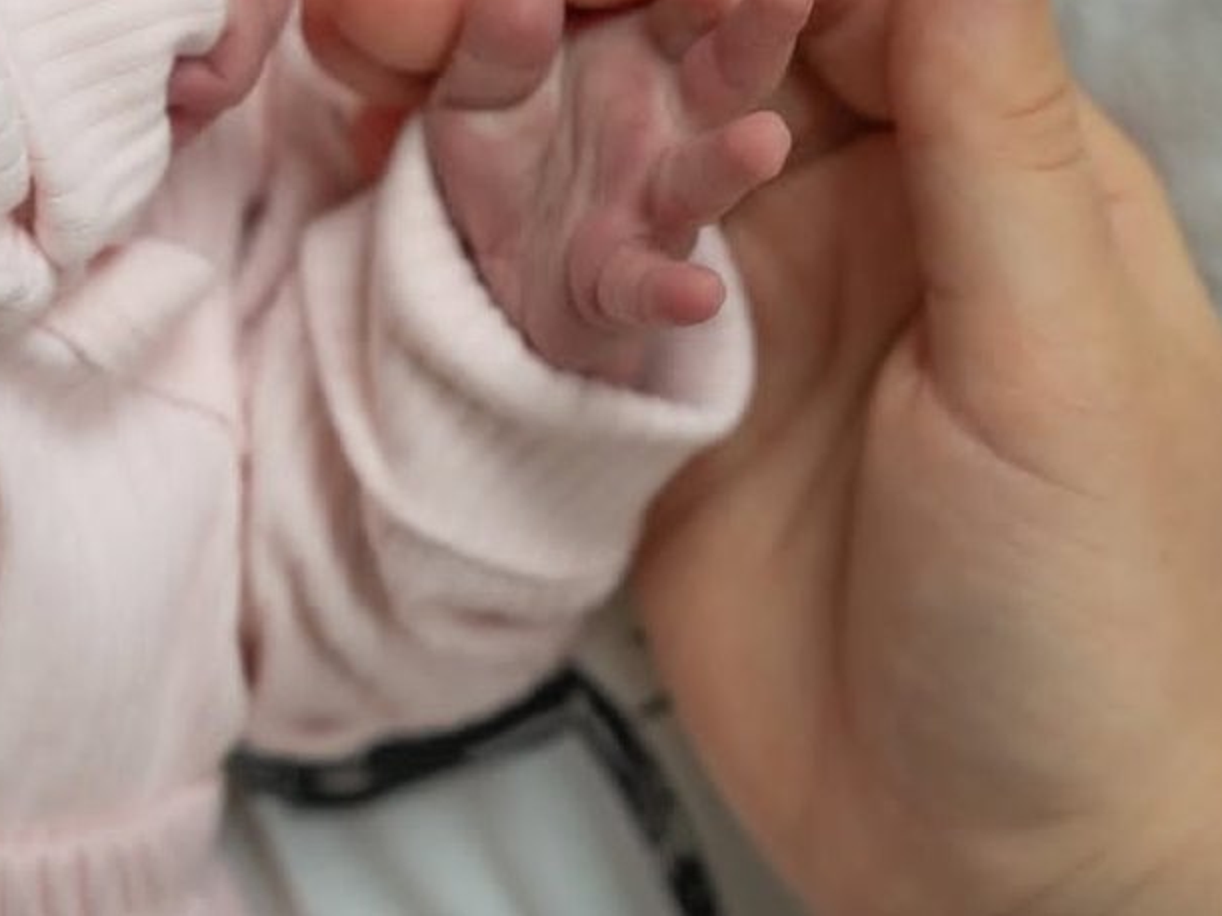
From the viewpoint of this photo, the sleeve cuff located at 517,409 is 43.2cm away.
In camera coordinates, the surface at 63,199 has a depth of 40.9cm.
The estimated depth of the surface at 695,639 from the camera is 46.8cm.
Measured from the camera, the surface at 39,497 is 42.5cm away.
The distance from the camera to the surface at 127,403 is 44.0cm.
